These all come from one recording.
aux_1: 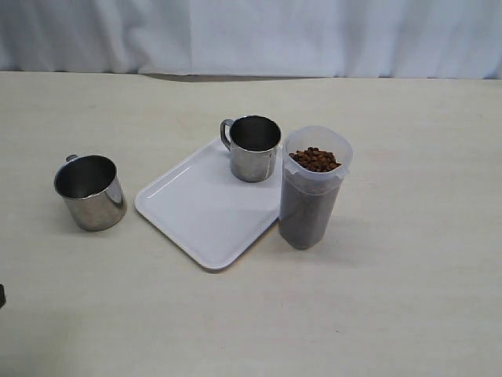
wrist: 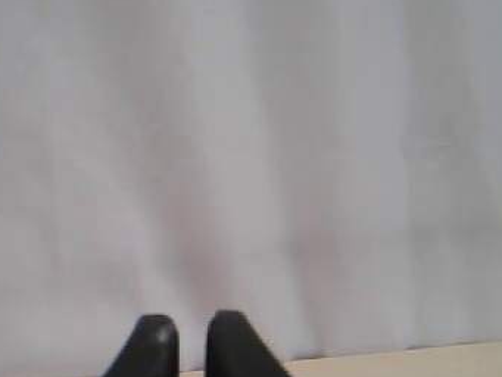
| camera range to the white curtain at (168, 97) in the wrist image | 65 centimeters |
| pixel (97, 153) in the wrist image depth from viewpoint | 66 centimeters |
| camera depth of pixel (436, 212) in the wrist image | 70 centimeters |
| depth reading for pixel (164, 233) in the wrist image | 68 centimeters |
